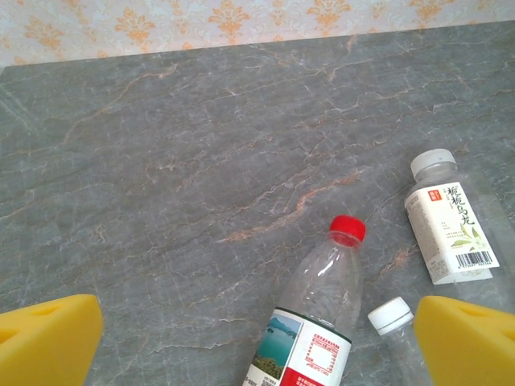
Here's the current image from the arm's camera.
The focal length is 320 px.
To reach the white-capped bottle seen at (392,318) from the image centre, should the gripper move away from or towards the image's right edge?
Towards
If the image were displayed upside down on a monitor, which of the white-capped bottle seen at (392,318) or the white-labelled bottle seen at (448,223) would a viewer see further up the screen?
The white-capped bottle
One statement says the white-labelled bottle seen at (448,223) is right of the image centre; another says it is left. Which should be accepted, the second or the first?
The first
